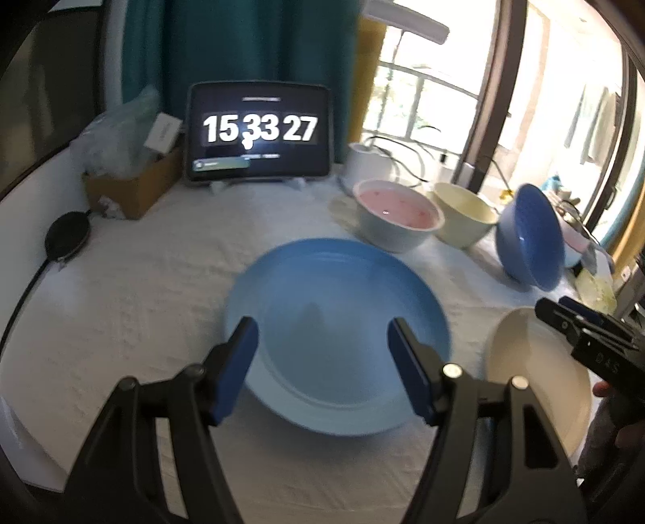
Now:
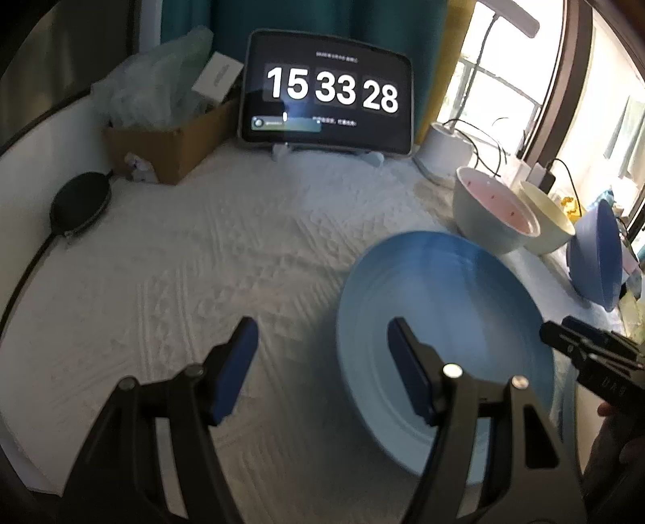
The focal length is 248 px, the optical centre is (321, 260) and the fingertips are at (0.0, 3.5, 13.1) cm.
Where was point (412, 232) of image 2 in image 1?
[304, 240]
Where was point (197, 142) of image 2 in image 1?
[152, 185]
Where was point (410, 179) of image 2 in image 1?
[327, 197]
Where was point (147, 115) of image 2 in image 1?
[113, 167]
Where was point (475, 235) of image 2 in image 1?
[375, 238]
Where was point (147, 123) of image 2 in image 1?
[113, 173]
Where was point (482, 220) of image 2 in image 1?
[376, 224]
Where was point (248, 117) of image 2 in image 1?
[191, 161]
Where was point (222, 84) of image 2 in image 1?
[166, 139]
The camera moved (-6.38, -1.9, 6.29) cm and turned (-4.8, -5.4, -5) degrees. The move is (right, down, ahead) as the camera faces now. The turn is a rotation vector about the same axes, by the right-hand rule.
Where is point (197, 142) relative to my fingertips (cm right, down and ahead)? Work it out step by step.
In image 1: (152, 185)
Lens distortion: too large to triangulate
Depth ≈ 22.1 cm
Right of the camera ≈ -13.3 cm
Down from the camera ≈ -12.7 cm
Offset = (right, down, depth) - fingertips = (-13.3, -12.7, 22.1) - (0.0, 3.5, 13.1) = (-13.3, -16.2, 9.0) cm
Between the fingers? no
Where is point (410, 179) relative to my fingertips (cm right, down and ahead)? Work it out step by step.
In image 1: (327, 197)
Lens distortion: too large to triangulate
Depth ≈ 30.4 cm
Right of the camera ≈ 11.9 cm
Down from the camera ≈ -10.8 cm
Offset = (right, down, depth) - fingertips = (11.9, -10.8, 30.4) - (0.0, 3.5, 13.1) = (11.9, -14.3, 17.3) cm
Between the fingers? no
